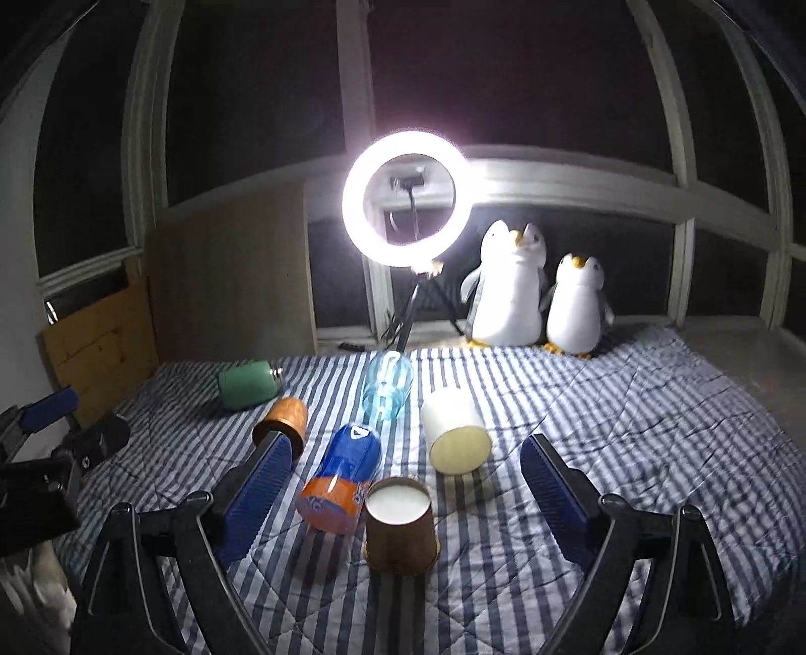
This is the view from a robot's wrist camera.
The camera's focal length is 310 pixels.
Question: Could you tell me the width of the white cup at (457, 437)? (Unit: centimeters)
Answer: 6.8 centimeters

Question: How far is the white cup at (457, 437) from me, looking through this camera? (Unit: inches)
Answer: 13.2 inches

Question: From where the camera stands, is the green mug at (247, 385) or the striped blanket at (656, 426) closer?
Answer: the striped blanket

